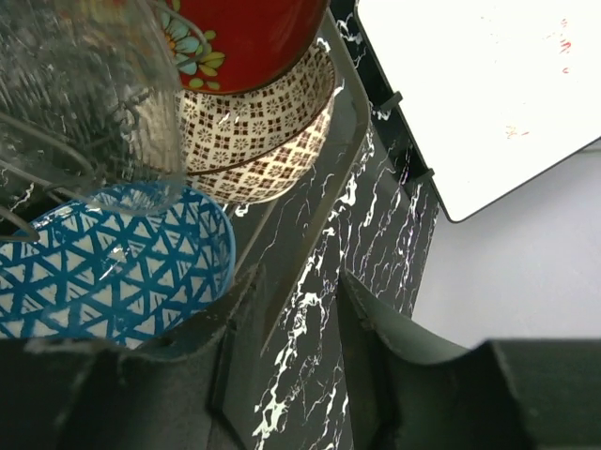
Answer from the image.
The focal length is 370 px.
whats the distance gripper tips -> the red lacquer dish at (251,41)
The straight-line distance between the gripper tips and the red lacquer dish at (251,41) is 0.128 m.
